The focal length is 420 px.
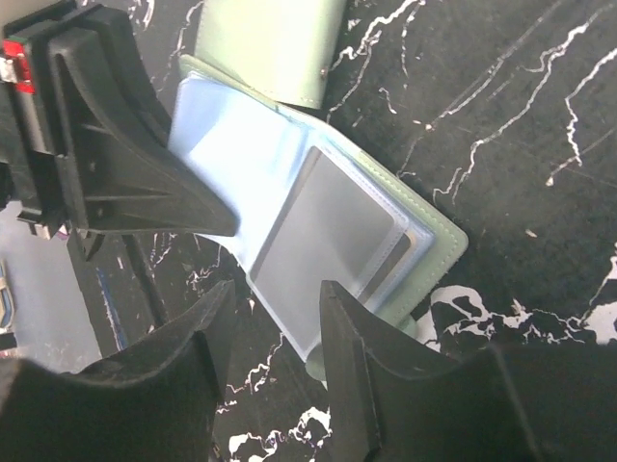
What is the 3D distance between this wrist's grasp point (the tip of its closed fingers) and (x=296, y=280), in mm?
55

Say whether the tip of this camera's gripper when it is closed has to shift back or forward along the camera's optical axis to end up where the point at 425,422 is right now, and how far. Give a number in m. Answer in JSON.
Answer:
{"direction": "back", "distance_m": 0.098}

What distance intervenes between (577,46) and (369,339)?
113 mm

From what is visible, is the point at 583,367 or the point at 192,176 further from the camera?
the point at 192,176

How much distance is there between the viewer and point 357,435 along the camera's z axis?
7.9cm

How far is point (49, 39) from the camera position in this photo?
0.157 m

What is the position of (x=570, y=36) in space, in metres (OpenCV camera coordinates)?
(0.080, -0.060, 0.133)

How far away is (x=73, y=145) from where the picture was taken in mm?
179

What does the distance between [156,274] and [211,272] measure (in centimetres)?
8.0

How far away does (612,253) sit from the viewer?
0.129m

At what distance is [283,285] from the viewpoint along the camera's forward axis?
20.9 centimetres

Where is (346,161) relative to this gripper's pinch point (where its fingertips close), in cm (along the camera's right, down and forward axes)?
(2.7, -5.0, 3.0)

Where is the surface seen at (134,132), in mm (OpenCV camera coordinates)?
(-81, -46, 189)

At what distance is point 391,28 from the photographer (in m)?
0.173

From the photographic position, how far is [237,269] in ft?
0.833

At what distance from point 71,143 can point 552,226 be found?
19.1cm

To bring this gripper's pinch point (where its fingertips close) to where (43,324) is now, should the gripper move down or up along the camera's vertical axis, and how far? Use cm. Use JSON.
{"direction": "down", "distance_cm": 11.3}

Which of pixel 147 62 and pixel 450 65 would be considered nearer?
pixel 450 65

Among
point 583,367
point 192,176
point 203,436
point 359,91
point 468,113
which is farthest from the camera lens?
point 192,176

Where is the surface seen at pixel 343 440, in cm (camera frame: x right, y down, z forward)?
(0.8, 4.9, 9.7)

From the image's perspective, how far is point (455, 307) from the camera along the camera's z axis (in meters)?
0.163

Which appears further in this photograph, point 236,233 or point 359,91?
point 236,233

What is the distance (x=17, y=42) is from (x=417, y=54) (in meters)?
0.151

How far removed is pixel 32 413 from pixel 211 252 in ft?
0.788

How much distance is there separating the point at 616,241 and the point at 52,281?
58.1 centimetres

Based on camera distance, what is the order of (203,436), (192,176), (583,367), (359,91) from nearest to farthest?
(583,367) → (203,436) → (359,91) → (192,176)

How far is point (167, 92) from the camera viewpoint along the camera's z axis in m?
0.295
